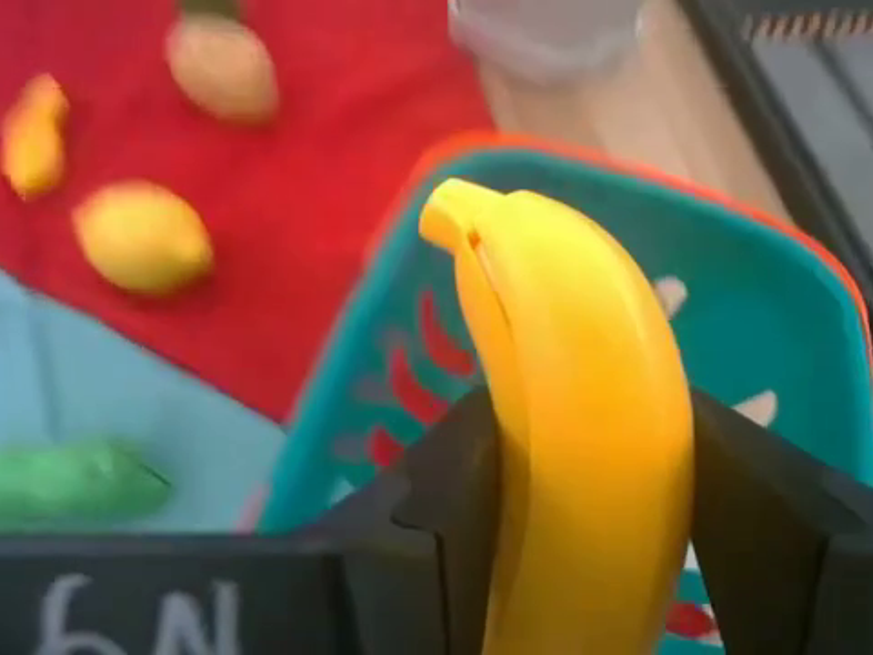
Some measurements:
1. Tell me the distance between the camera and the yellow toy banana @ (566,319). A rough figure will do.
Its depth is about 0.09 m.
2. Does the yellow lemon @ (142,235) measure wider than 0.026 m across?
yep
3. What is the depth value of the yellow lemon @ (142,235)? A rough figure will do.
0.24 m, roughly.
